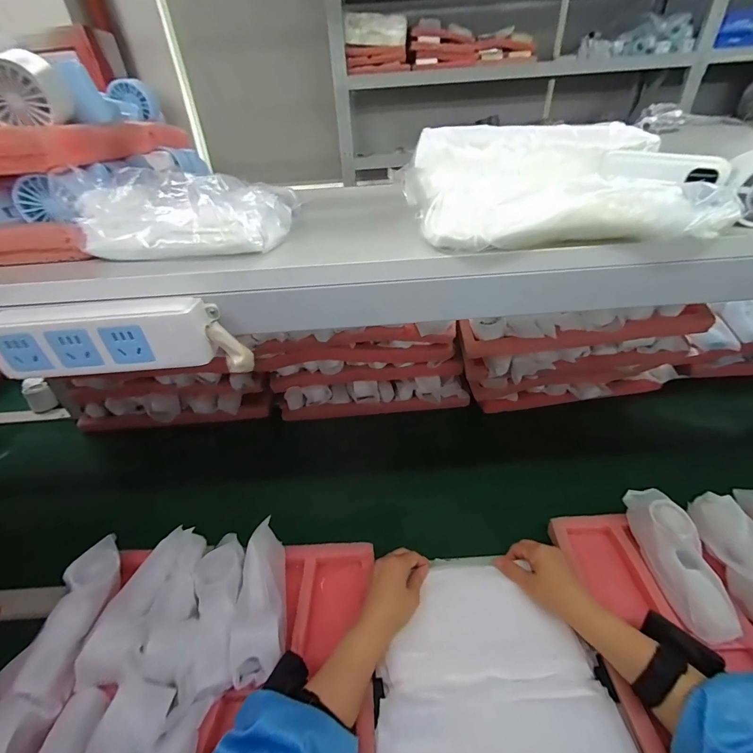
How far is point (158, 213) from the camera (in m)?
0.322
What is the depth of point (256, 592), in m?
0.443
